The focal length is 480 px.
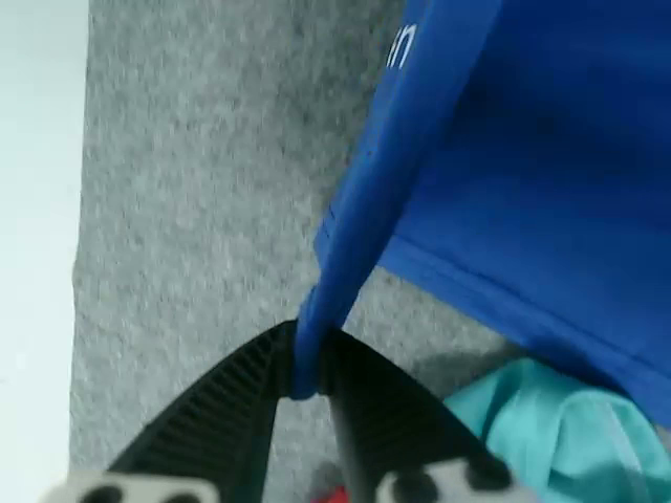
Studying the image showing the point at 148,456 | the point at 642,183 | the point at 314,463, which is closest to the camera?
the point at 148,456

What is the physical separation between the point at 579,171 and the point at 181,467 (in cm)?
14.9

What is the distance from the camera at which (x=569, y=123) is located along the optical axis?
6.10 inches

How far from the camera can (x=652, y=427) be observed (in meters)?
0.18

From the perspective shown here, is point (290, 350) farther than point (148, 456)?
Yes

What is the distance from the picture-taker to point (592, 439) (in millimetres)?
180

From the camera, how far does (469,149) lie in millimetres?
163

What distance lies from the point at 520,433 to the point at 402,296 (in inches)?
2.71

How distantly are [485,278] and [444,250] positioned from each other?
18 mm

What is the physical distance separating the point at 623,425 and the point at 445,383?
67 millimetres

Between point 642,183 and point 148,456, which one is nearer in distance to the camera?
point 148,456

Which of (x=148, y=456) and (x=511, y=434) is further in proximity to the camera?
(x=511, y=434)

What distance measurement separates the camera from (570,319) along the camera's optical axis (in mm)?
179

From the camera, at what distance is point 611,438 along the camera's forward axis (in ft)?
0.58

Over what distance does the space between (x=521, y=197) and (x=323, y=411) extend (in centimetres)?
14.3

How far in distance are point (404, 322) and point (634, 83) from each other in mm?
121

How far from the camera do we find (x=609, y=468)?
0.18 metres

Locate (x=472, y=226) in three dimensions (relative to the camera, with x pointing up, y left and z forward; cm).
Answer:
(0.7, -5.2, 17.2)

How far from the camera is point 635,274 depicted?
0.567 feet

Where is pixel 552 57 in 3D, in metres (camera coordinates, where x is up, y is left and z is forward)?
(0.059, -0.070, 0.149)

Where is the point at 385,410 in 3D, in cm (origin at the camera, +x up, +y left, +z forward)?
(-3.2, -1.1, 9.4)

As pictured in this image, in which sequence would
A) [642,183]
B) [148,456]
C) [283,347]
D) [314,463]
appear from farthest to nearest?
[314,463] → [642,183] → [283,347] → [148,456]

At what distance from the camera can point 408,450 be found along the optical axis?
0.277 feet
